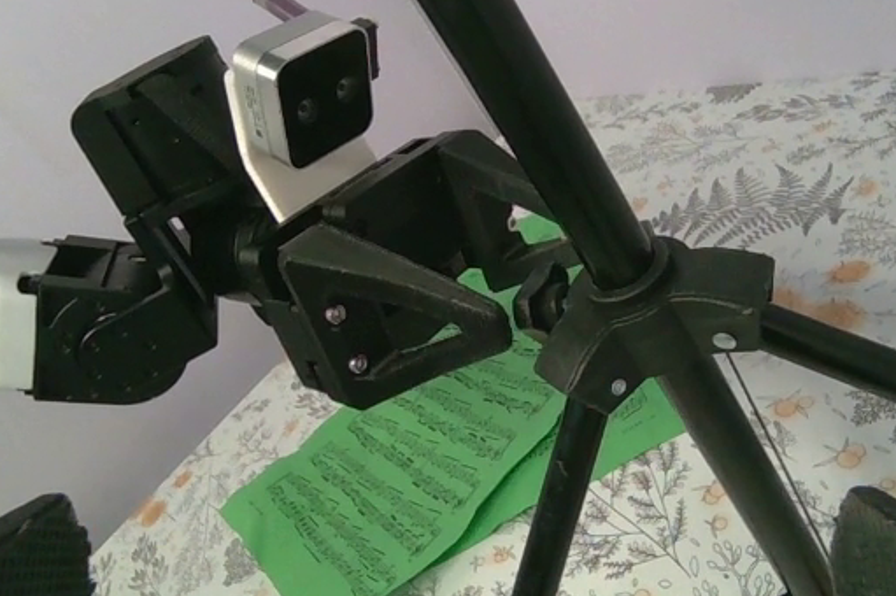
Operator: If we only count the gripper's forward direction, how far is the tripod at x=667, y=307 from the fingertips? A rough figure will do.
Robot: 0.11 meters
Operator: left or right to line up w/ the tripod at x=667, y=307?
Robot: right
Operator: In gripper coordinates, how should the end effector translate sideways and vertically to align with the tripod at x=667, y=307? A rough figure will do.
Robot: right: 0.05 meters / down: 0.02 meters
